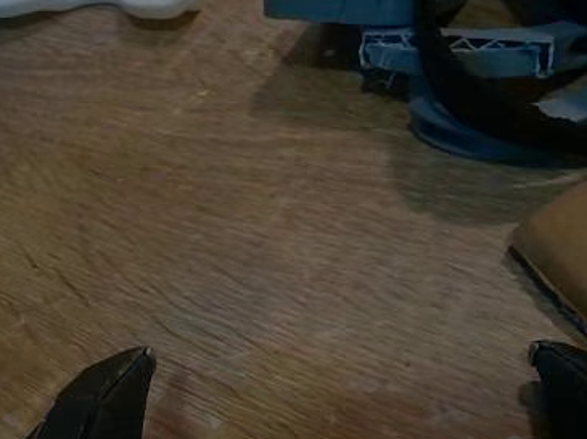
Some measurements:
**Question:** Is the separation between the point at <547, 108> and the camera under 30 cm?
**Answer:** Yes

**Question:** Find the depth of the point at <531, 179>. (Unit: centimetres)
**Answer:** 14 cm

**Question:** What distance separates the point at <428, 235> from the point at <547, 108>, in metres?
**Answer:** 0.04 m

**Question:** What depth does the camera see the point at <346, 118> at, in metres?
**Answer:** 0.18 m

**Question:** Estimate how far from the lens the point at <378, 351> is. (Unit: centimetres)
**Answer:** 13 cm

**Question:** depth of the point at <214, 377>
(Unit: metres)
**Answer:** 0.13 m

